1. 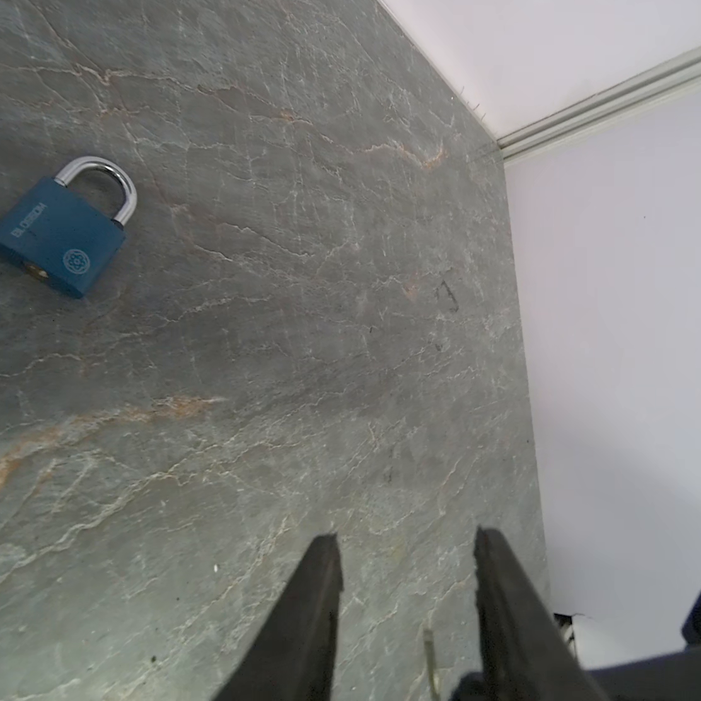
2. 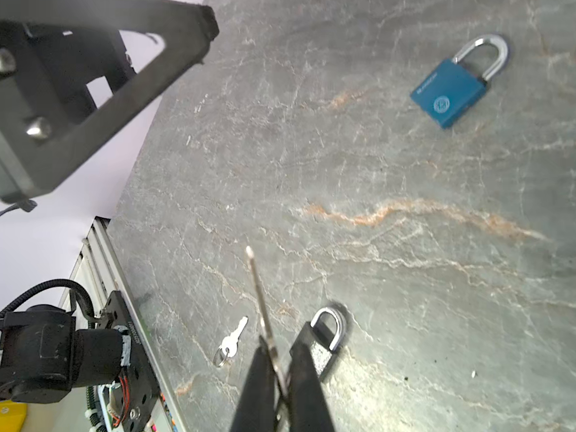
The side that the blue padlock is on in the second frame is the right.
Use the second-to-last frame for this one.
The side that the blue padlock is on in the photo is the left.
